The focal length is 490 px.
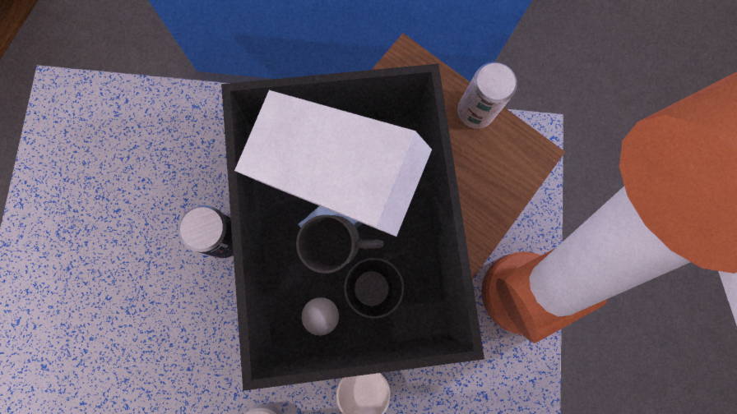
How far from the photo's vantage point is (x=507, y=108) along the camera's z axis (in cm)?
165.6

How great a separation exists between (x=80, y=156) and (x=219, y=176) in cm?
23.2

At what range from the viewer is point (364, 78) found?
670 millimetres

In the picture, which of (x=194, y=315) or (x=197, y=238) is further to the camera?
(x=194, y=315)

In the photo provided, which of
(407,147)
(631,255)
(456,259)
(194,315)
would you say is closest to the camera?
(631,255)

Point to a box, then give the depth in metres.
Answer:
(336,159), 0.578 metres

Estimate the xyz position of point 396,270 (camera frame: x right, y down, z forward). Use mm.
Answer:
(41, 92, 704)

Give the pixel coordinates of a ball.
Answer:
[320, 316]

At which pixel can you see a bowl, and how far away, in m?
(363,394), 0.753 m

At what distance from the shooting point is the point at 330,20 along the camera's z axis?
4.145 feet

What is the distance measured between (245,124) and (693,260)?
61.6 centimetres

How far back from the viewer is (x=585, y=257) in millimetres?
456

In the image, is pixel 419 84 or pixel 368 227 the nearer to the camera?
pixel 419 84

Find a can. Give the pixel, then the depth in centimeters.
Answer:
(206, 232), 67.1 centimeters

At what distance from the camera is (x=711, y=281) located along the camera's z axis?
1.574 metres

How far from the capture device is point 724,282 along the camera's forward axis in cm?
29.7

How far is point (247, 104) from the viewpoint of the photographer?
2.329 feet

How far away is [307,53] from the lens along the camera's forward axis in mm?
1452

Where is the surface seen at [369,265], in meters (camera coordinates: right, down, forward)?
(0.002, 0.090, 0.741)

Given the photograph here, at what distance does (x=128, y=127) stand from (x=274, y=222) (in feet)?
0.975

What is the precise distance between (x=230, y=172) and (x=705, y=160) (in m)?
0.525
